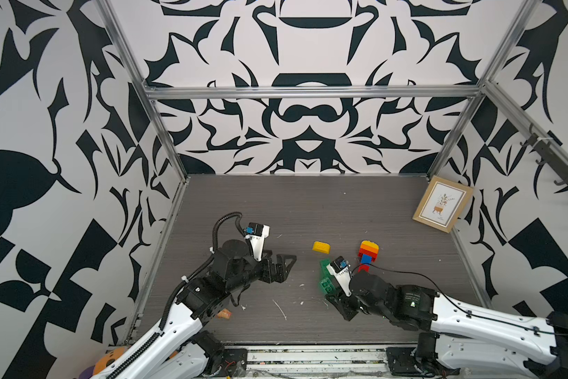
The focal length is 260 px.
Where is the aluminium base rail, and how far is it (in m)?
(264, 362), 0.766 m
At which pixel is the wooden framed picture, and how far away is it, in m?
(444, 200), 1.009 m
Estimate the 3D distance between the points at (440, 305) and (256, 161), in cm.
92.7
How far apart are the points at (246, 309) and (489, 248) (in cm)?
85.8
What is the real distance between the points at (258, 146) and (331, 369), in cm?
86.8
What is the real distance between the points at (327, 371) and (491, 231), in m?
0.71
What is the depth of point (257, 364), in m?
0.76
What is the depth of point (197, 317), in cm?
49.7
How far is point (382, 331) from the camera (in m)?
0.81
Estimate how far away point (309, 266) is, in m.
0.95
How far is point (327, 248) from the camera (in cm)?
98.5
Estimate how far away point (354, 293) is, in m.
0.56
